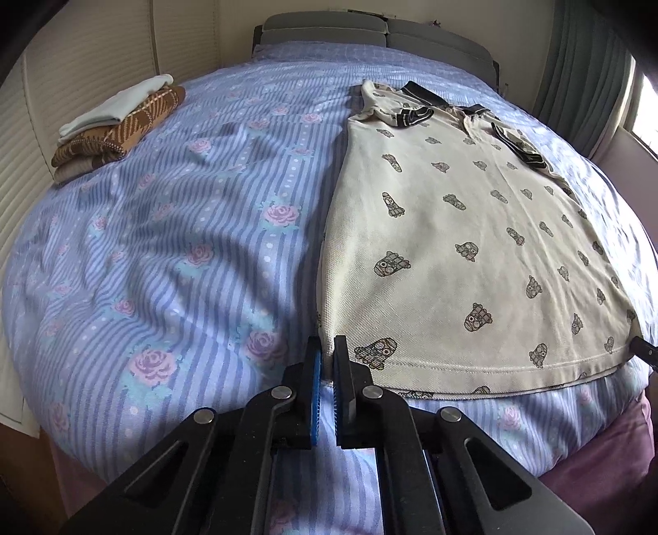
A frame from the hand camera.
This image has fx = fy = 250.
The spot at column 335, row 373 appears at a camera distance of 9.4 centimetres.
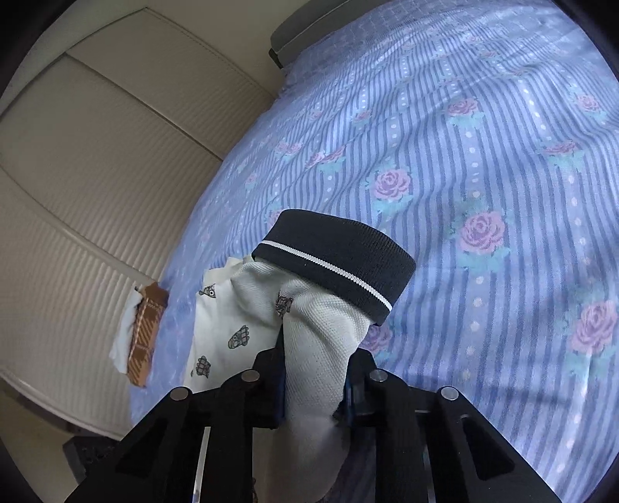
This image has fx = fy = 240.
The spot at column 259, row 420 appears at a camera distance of 6.5 centimetres.
